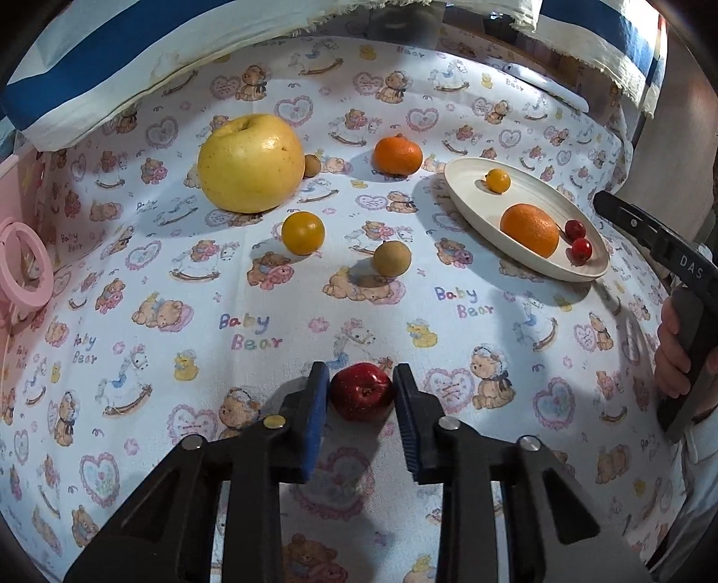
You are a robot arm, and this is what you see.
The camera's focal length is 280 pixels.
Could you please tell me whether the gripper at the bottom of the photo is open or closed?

The gripper is partly open, with its jaws on either side of a small, round red object.

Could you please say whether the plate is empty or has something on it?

It has fruit on it.

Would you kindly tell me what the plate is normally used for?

A plate is normally used for holding or serving food.

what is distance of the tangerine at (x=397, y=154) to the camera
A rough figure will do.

~24 centimeters

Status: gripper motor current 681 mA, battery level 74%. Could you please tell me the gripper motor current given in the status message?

The gripper motor current is 681 mA.

